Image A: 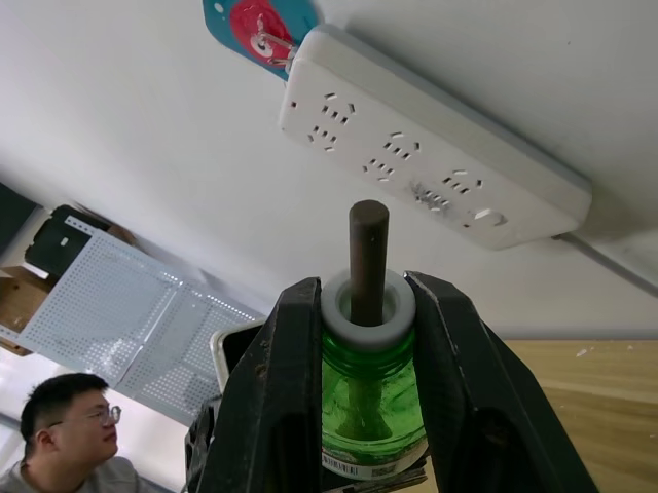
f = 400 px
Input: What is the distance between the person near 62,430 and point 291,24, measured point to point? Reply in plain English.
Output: Somewhere around 108 centimeters.
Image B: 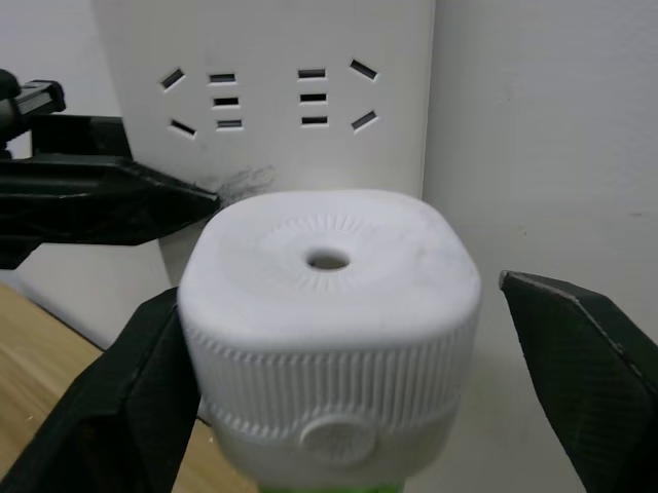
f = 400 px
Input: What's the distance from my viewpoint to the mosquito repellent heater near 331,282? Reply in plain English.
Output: About 7 centimeters from the camera.
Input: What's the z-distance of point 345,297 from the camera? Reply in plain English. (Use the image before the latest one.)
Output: Maybe 9 centimeters.
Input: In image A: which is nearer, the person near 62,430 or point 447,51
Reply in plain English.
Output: point 447,51
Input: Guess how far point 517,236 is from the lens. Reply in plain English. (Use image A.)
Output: Depth: 25 centimeters.
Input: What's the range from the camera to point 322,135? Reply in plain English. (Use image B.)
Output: Somewhere near 12 centimeters.
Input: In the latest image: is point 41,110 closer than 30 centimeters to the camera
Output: Yes
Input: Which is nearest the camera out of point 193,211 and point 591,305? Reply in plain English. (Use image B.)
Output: The closer one is point 591,305.
